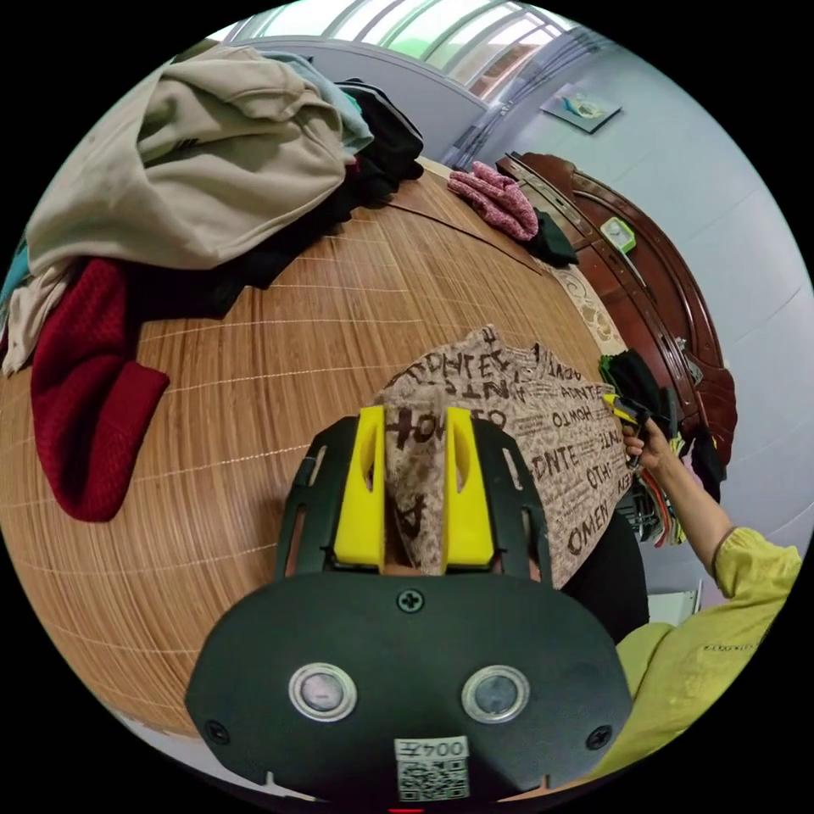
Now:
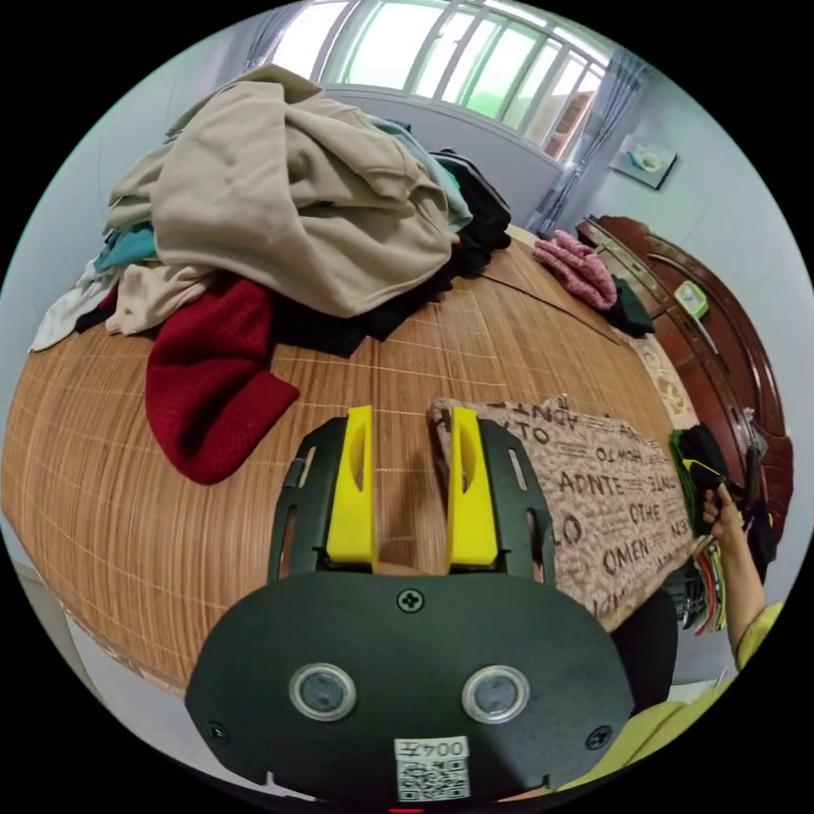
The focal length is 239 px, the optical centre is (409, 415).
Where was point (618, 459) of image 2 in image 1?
[572, 420]
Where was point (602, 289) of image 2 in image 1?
[523, 220]
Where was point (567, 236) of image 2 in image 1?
[486, 167]
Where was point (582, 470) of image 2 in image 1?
[540, 448]
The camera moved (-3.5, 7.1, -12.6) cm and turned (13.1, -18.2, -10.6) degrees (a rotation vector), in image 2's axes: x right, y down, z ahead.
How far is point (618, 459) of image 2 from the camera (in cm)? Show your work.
Same point in image 1: (572, 420)
Lens distortion: too large to triangulate
Depth by eye ≈ 45.1 cm
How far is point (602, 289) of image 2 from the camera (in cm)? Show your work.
Same point in image 1: (523, 220)
Lens distortion: too large to triangulate
Depth by eye ≈ 89.8 cm
